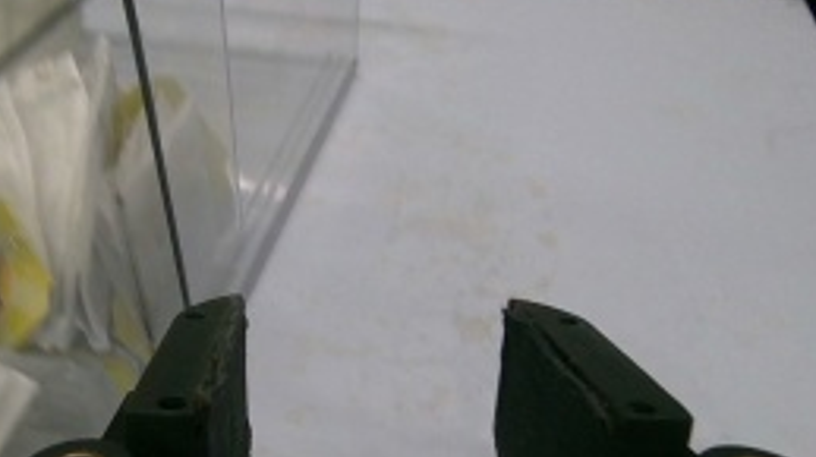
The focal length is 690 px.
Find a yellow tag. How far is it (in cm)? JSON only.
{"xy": [23, 282], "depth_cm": 12.7}
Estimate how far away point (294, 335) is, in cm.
19.7
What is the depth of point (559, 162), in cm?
25.5
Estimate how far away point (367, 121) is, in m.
0.275
